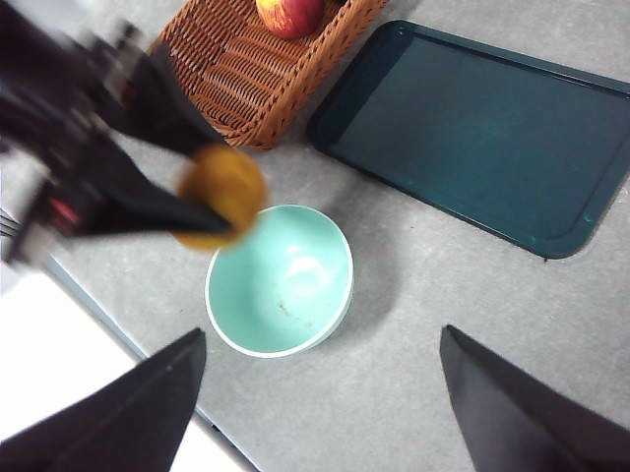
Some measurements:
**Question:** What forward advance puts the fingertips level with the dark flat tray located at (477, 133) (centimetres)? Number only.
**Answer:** 28.9

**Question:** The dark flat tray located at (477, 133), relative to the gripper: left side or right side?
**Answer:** right

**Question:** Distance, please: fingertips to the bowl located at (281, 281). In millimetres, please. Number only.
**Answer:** 276

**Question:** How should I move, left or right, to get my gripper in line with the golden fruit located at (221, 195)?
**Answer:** left

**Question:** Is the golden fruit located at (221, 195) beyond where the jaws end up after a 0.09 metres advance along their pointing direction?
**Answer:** Yes.

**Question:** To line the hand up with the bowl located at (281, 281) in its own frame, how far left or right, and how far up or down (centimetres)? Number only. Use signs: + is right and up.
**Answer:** (-3.8, -11.1)

